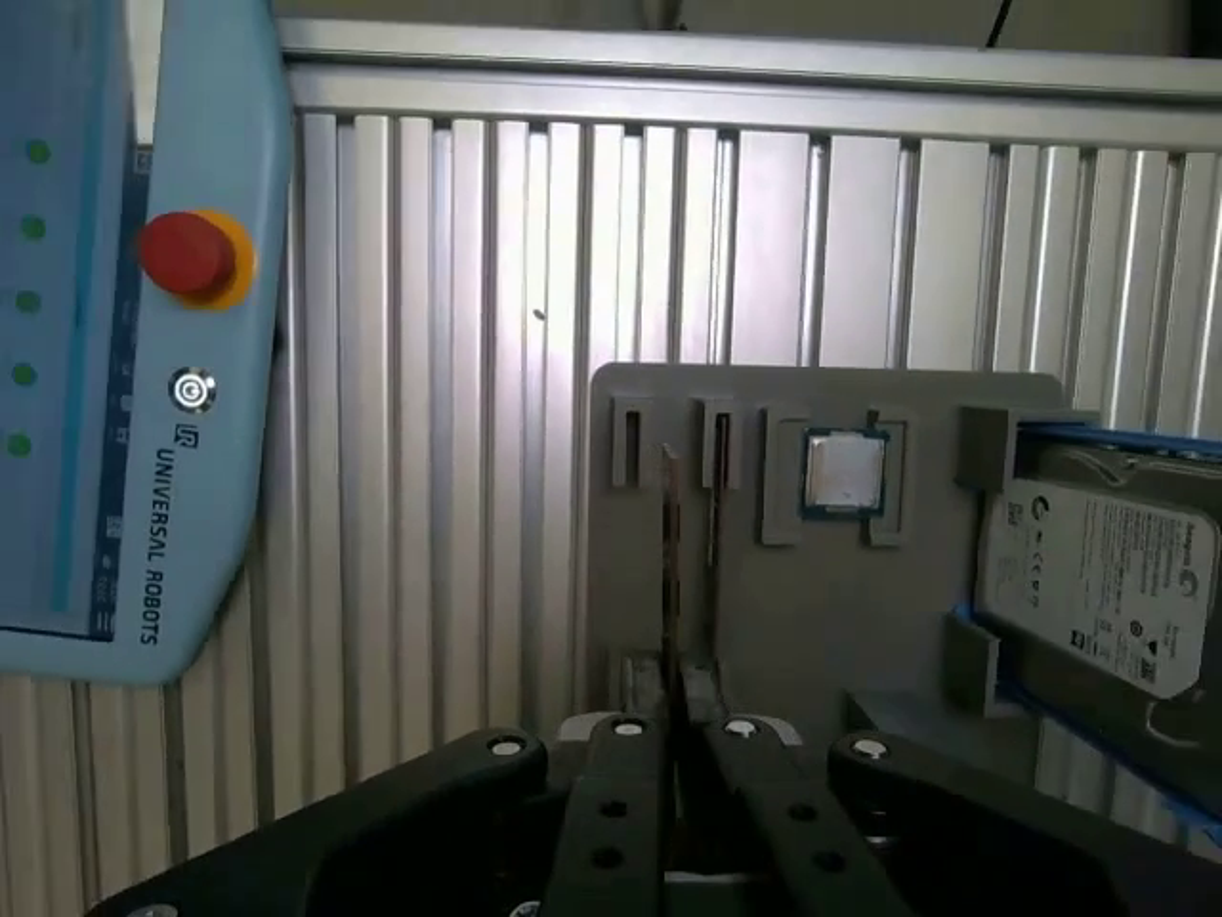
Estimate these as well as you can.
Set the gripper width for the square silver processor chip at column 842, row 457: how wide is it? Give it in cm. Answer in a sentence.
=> The true width of the square silver processor chip at column 842, row 457 is 3.3 cm.
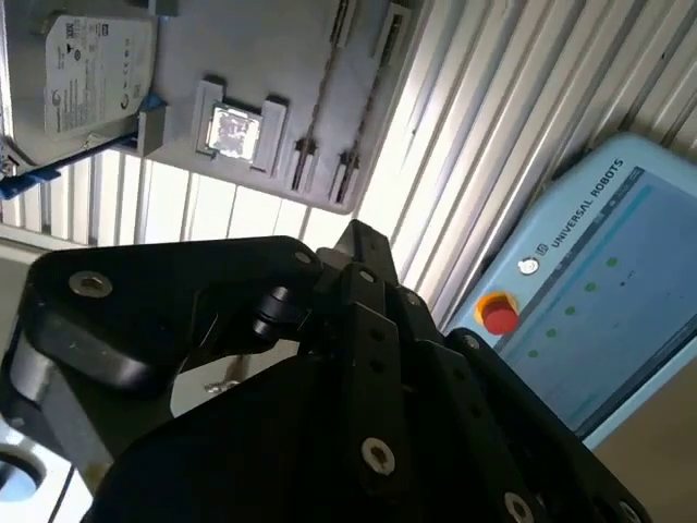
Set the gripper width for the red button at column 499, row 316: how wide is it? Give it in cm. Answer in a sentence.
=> The true width of the red button at column 499, row 316 is 2.8 cm.
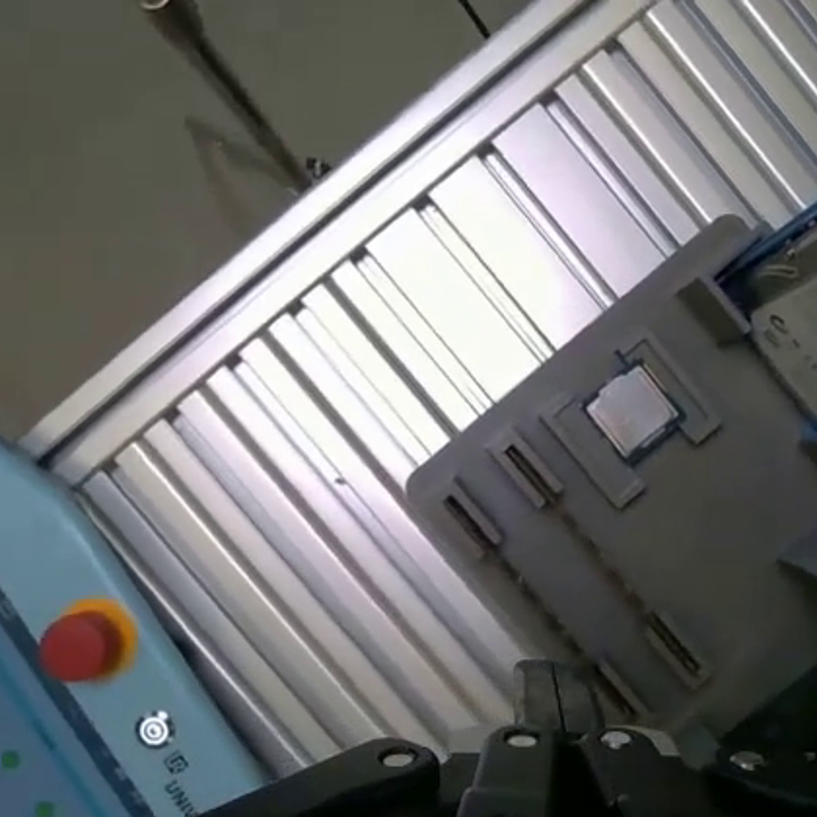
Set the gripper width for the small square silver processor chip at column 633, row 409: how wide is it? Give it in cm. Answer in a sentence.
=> The true width of the small square silver processor chip at column 633, row 409 is 3.3 cm.
